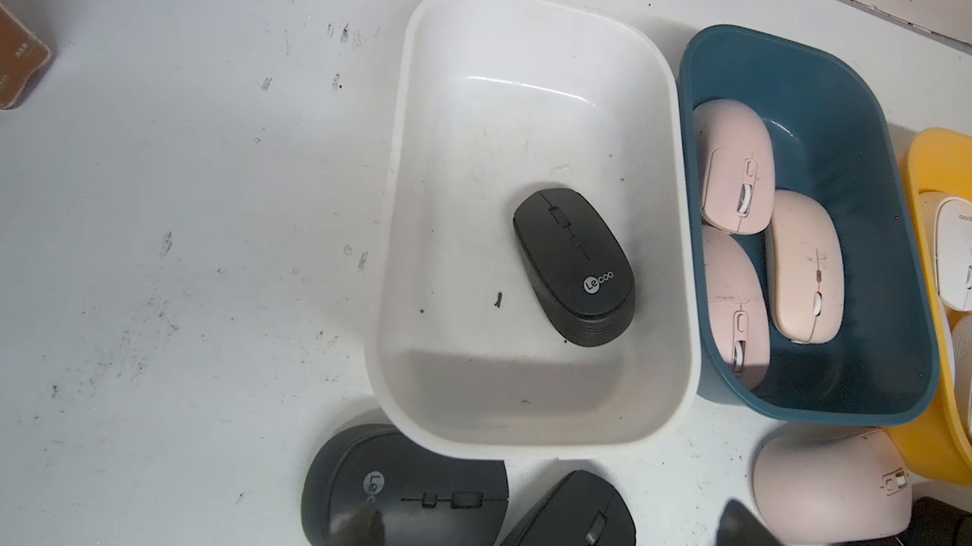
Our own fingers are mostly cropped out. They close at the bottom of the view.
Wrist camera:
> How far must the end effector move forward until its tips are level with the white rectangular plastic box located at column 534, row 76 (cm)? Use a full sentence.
The white rectangular plastic box located at column 534, row 76 is 28.2 cm ahead.
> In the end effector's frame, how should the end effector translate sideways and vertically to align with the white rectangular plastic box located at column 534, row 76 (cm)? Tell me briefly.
You'd move 0.9 cm left and 6.1 cm up.
